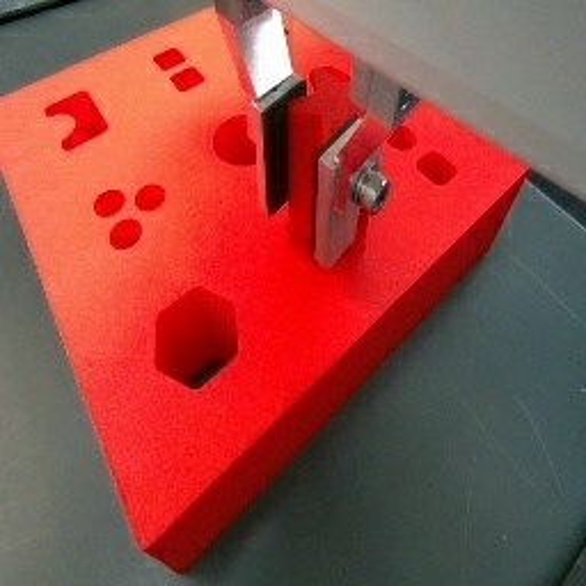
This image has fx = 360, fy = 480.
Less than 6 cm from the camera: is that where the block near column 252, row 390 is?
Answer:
No.
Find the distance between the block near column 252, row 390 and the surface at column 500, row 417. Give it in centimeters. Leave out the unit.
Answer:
13.4
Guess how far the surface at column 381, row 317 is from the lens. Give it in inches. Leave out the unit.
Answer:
5.9
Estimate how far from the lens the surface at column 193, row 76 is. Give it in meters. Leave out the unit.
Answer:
0.240
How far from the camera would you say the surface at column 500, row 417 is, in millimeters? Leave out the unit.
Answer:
183
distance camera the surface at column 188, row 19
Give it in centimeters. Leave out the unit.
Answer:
26.8
